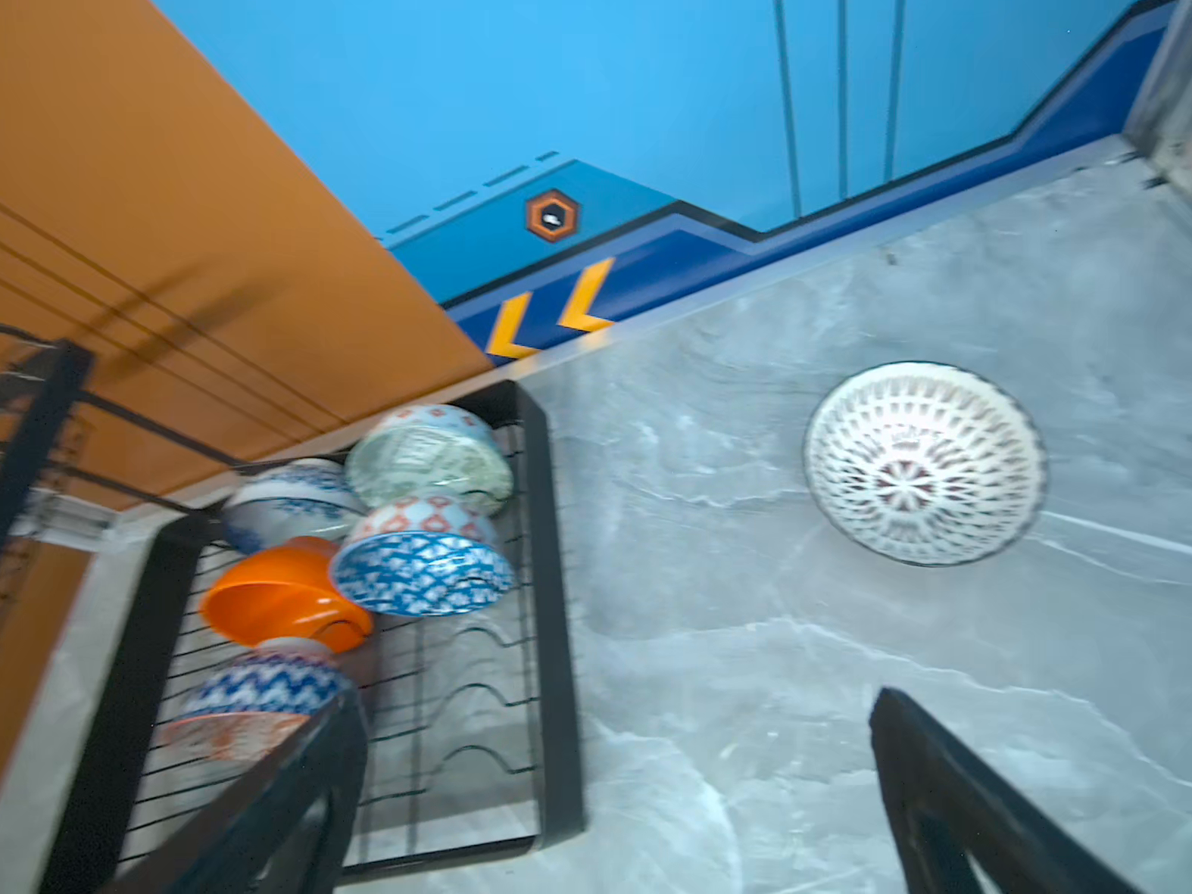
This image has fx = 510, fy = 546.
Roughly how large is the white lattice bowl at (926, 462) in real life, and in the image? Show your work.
Physical size ≈ 11.0 cm
Edges: (925, 362), (925, 565)
Size in the image = 565 - 362 = 203 px
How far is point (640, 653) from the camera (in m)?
0.34
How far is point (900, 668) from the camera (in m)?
0.29
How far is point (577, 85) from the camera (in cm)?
33.4
